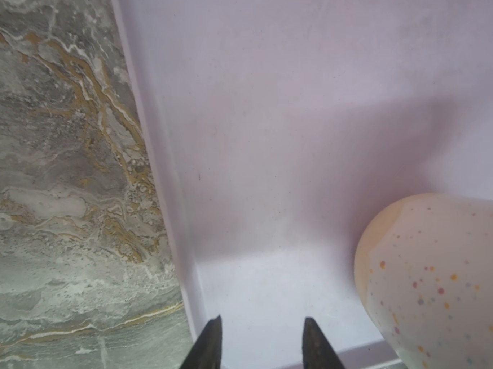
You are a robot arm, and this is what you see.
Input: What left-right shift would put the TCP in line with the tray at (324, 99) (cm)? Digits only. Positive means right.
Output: 3.6
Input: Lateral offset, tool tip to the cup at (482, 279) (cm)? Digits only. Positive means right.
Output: 7.3
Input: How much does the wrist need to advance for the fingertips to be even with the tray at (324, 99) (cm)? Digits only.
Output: 8.7
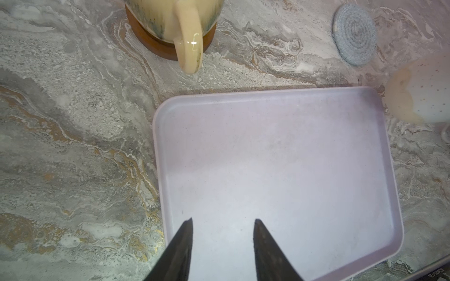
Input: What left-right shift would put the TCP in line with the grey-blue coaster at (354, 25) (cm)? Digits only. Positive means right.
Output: 23.9
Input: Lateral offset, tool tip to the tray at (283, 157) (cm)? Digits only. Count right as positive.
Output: 8.9
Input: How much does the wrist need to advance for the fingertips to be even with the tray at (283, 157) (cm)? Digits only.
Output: 13.3
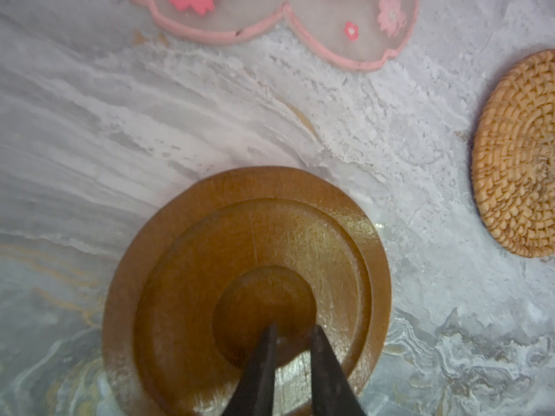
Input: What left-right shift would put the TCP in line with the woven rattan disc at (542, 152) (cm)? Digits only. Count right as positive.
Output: 14.0
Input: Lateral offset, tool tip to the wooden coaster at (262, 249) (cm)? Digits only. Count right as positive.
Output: -1.2
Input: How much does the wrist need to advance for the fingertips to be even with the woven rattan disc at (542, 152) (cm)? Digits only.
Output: 6.7
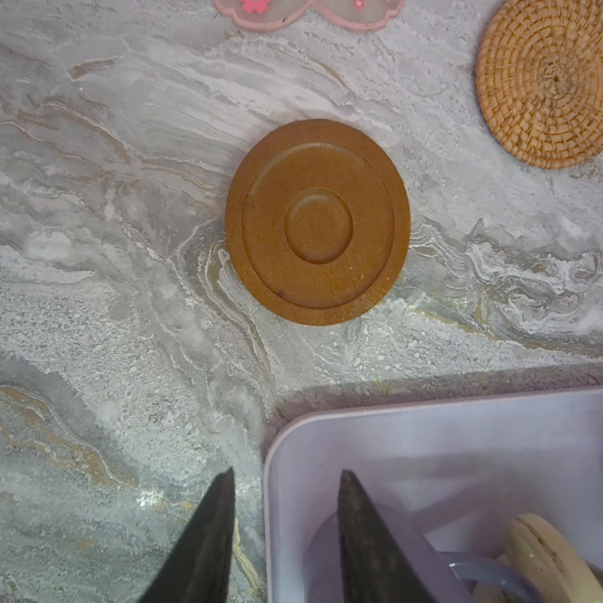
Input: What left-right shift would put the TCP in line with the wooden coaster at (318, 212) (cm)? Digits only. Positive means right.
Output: 1.9
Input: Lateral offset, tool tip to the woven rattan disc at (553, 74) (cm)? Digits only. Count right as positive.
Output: 16.9
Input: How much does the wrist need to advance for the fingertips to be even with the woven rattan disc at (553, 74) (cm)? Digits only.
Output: 18.8
